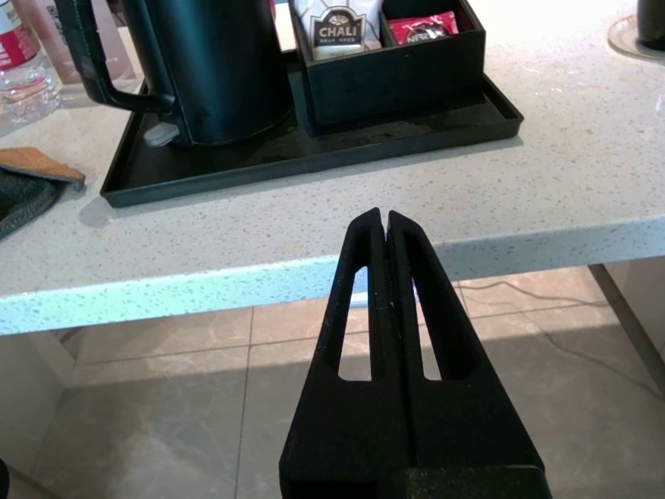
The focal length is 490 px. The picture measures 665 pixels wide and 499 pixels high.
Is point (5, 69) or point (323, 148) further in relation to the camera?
point (5, 69)

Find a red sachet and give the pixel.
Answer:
(424,29)

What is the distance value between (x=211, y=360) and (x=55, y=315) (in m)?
1.016

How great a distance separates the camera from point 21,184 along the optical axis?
0.440 meters

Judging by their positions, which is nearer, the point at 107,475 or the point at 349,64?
the point at 349,64

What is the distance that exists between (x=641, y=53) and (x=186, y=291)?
0.521 metres

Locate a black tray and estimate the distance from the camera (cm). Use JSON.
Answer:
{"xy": [310, 157], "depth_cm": 41.9}

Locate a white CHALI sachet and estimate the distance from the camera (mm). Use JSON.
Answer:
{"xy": [339, 23], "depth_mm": 480}

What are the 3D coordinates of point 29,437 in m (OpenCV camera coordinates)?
(-0.744, 0.463, 1.206)

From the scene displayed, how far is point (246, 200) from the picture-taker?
16.37 inches

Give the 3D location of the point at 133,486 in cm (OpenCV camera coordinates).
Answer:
(-46.5, 55.5, 114.4)

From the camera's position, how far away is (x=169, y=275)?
361 mm

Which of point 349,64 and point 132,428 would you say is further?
point 132,428

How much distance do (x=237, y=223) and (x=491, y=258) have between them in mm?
198

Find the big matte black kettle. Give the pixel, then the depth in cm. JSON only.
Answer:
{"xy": [213, 50], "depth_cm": 42.6}

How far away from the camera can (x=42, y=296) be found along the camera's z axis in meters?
0.367

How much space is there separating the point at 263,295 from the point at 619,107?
36.4 cm

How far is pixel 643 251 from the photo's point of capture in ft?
1.189

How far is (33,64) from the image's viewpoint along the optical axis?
1.858 feet

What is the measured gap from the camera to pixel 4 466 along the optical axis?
34.40 inches

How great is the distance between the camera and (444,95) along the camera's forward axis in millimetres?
486
